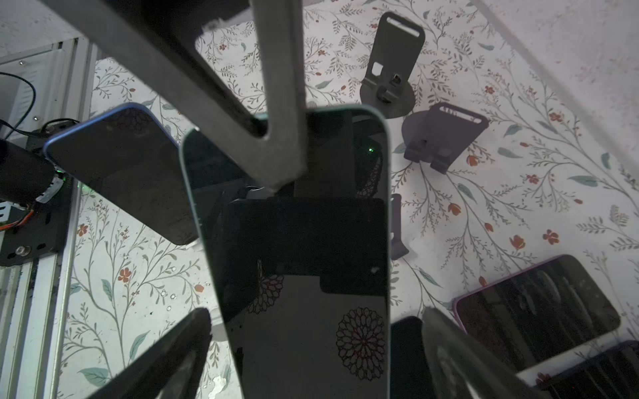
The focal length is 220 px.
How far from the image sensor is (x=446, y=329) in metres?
0.08

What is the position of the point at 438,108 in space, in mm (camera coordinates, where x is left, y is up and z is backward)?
(-127, 83, -234)

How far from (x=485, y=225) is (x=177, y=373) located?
317mm

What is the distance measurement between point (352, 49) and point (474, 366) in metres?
0.43

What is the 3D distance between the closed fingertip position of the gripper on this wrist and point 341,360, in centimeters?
2.0

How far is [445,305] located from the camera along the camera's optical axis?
0.24 metres

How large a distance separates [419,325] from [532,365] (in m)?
0.10

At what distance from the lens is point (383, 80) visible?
0.988ft

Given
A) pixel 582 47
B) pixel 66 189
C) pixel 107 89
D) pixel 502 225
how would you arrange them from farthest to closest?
pixel 107 89
pixel 582 47
pixel 66 189
pixel 502 225

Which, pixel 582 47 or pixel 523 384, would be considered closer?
pixel 523 384

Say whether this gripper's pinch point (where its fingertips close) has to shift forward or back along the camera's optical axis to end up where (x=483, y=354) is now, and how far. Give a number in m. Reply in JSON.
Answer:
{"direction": "back", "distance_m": 0.028}

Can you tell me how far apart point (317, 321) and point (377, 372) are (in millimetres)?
41

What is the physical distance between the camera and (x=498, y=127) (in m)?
0.32

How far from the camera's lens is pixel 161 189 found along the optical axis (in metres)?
0.21

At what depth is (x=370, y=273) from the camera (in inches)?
3.33

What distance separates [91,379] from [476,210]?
0.47 m

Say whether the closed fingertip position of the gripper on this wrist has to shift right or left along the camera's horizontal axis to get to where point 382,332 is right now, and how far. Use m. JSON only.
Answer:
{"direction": "right", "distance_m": 0.029}

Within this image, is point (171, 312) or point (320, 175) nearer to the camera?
point (320, 175)

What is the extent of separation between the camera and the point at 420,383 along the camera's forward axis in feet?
0.70

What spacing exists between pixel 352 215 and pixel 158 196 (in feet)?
0.68

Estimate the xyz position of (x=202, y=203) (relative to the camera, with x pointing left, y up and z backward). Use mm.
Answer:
(39, -3, -75)

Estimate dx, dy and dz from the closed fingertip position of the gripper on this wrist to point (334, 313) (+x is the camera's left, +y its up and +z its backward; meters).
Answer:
(-0.008, 0.006, 0.007)

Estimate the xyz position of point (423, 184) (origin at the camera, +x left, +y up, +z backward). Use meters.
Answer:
(-0.139, 0.011, -0.293)

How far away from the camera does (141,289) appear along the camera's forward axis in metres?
0.26

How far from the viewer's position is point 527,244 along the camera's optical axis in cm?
25.9

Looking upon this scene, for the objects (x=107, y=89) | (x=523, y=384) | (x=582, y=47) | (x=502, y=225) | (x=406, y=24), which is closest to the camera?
(x=523, y=384)
